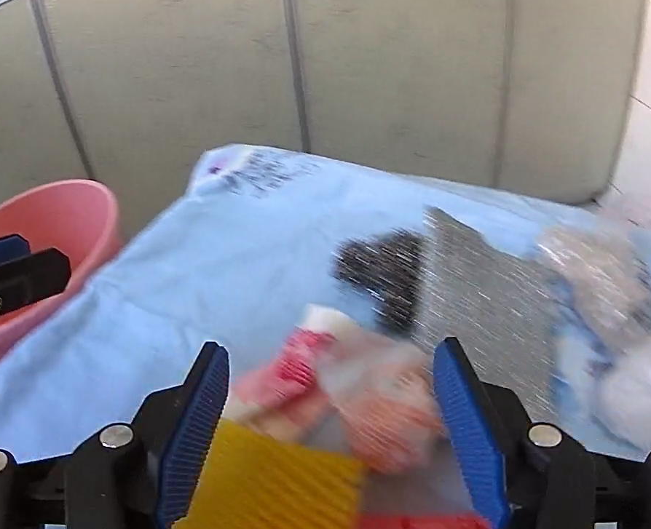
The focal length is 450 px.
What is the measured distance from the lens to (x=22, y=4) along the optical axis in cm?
48.9

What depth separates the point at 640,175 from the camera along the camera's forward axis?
2.858 ft

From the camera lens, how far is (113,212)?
36.1cm

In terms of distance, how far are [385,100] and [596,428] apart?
660 millimetres

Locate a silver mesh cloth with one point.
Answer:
[481,276]

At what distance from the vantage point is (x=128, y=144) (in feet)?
2.285

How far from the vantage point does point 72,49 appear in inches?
22.17

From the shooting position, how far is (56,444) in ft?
0.706

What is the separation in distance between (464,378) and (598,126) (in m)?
1.022

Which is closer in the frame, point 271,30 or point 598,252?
point 598,252

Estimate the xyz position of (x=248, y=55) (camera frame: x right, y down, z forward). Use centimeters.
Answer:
(-12.1, -32.5, 64.2)

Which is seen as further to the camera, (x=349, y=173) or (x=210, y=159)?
(x=210, y=159)

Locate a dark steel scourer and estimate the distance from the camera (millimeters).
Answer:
(378, 271), 254 millimeters

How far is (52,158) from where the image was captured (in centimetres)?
67.5

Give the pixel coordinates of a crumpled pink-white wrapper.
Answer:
[378,409]

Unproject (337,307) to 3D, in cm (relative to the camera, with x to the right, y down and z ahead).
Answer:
(0.7, 2.7, 28.0)

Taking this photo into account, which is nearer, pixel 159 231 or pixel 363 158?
pixel 159 231

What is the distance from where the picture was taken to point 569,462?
68 millimetres

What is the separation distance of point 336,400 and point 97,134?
0.690 metres

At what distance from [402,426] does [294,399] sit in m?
0.059
